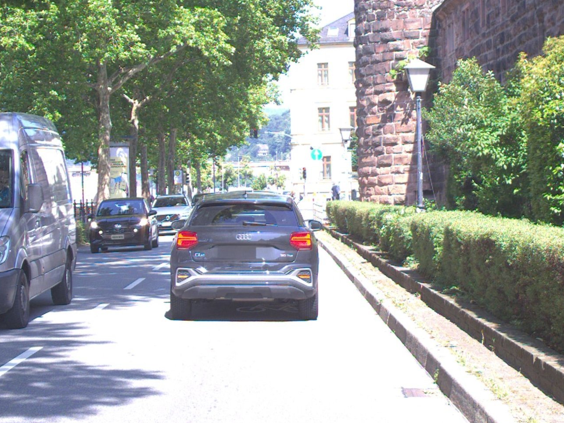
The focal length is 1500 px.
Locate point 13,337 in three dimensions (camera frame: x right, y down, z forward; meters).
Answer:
(-2.88, 1.34, 16.12)

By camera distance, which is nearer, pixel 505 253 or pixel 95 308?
pixel 505 253

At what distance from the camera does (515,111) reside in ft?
121

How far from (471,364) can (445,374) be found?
60cm

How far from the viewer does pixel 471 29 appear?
57.2m

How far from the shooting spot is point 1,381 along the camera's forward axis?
12.1m

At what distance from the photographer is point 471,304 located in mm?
15344

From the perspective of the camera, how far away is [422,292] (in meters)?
20.0

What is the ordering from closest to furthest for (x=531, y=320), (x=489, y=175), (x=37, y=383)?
(x=37, y=383) → (x=531, y=320) → (x=489, y=175)

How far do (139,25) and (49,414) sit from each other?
49802 mm

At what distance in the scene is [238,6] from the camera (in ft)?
210

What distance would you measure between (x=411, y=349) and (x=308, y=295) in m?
2.50

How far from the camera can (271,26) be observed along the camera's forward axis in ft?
220

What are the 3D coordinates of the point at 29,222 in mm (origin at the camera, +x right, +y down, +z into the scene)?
(-2905, 123, 17321)

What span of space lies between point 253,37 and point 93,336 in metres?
53.6

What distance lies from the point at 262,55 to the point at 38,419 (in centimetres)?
5903

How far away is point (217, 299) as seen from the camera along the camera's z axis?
17891 millimetres

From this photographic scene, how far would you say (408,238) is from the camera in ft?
79.4

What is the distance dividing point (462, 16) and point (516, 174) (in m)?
24.6

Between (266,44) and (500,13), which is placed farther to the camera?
(266,44)

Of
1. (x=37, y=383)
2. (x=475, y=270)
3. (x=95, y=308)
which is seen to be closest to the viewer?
(x=37, y=383)

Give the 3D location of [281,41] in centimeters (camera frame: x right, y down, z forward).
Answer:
(-5, -738, 6575)

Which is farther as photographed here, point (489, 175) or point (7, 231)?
point (489, 175)
